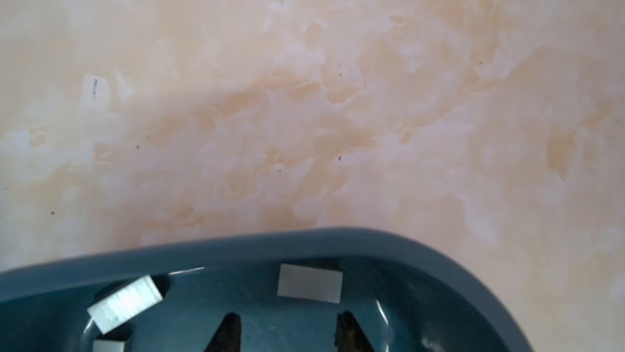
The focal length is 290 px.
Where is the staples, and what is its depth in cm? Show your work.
Location: (309, 283)
Opposite edges: (278, 279), (341, 287)
Size in the image = √((341 - 278)² + (287 - 279)²) = 64 px
Real size ≈ 2.7 cm
Distance from the camera = focal length × real size / size in the image = 290 × 2.7 / 64 = 12.2 cm
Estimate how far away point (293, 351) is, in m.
0.124
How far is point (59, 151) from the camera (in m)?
0.129
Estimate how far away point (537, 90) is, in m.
0.144
